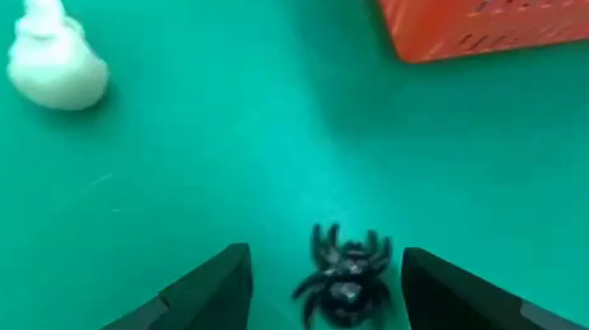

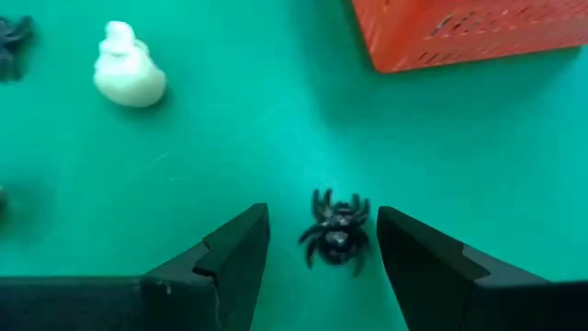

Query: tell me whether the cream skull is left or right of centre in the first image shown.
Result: Left.
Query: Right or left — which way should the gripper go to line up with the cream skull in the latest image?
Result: Left.
